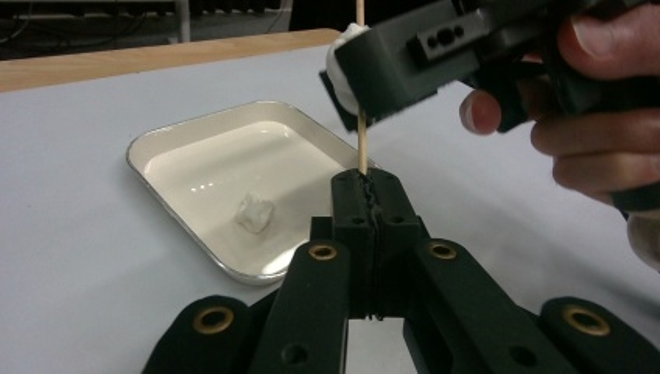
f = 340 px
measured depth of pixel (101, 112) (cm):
27.7
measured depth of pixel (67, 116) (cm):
26.5
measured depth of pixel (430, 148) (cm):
35.1
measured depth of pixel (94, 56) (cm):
37.5
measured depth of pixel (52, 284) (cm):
17.1
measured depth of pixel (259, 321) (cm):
6.1
